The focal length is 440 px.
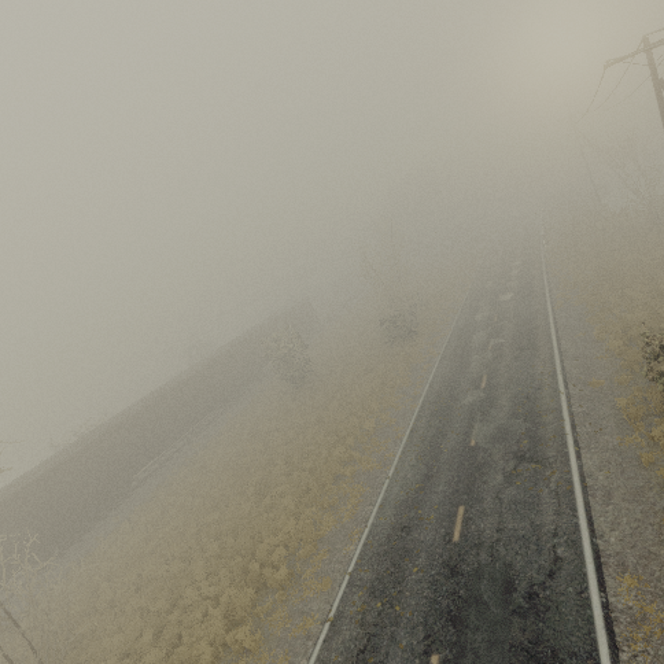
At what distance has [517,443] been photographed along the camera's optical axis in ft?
56.3

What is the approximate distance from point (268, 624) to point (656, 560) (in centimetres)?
1133

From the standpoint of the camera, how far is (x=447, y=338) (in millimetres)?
33000

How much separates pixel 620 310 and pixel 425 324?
16.7 m

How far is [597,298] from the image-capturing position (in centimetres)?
2638

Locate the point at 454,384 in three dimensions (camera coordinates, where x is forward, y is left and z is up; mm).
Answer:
(24632, -6843, -2902)

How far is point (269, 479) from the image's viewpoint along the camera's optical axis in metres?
24.0

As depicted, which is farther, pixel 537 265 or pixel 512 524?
pixel 537 265

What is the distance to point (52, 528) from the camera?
25.7 metres

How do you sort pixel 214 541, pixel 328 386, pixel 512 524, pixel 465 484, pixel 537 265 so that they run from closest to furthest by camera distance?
pixel 512 524
pixel 465 484
pixel 214 541
pixel 328 386
pixel 537 265

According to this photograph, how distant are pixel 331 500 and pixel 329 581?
14.5 feet

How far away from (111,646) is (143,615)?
5.38ft

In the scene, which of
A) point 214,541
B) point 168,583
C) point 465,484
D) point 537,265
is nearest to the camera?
point 465,484

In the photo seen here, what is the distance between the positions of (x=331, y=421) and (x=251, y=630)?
46.7ft

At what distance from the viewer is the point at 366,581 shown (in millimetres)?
14302

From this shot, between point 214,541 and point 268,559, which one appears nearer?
point 268,559

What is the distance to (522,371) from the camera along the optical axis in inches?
889

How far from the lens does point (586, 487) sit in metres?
13.9

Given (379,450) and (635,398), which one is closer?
(635,398)

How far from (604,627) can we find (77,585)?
23800 mm
